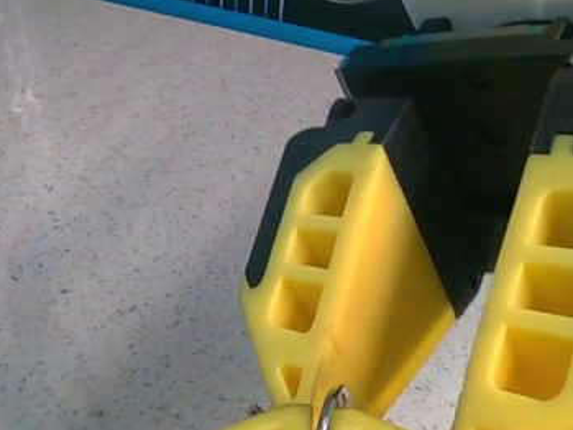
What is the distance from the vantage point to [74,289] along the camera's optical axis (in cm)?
36.8

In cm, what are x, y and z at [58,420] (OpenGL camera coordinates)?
(-10.6, -9.6, -30.2)

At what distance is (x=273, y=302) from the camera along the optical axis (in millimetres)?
125

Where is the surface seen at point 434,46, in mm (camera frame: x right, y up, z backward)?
(32, 36, -136)

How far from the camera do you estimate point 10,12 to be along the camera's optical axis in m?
0.666

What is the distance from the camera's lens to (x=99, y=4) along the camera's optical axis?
0.701 m

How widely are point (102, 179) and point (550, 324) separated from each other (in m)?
0.398

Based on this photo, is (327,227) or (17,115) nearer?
(327,227)

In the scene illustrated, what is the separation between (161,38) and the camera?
645mm

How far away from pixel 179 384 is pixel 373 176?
9.06 inches

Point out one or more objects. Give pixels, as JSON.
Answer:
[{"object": "thin metal ring", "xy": [329, 406]}]

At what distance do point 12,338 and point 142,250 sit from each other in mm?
92

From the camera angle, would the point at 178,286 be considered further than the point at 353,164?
Yes

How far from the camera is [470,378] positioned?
0.322 feet

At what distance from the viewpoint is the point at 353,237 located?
4.76 inches

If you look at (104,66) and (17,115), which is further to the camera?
(104,66)

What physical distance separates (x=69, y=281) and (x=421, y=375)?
20.5 cm

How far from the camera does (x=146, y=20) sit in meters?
0.676
